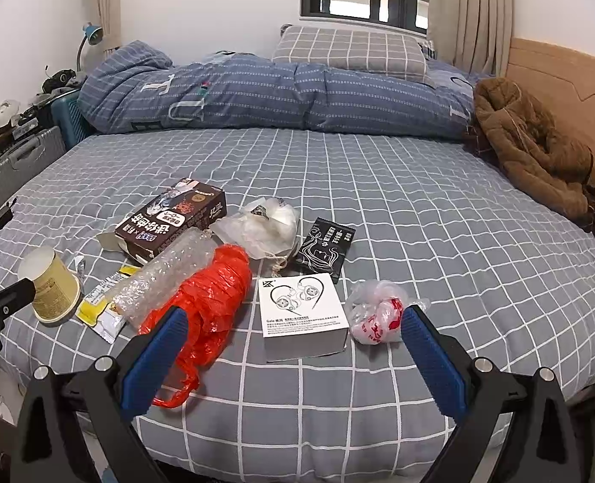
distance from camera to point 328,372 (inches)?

Looks like 8.2 in.

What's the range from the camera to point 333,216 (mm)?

Looks like 401 mm.

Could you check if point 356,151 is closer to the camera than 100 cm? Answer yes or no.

Yes.

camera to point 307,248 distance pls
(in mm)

Close to 332 mm.

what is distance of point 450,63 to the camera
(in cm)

It's roughly 90.3 cm from the lens.

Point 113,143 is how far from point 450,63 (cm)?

I get 153.6 cm.

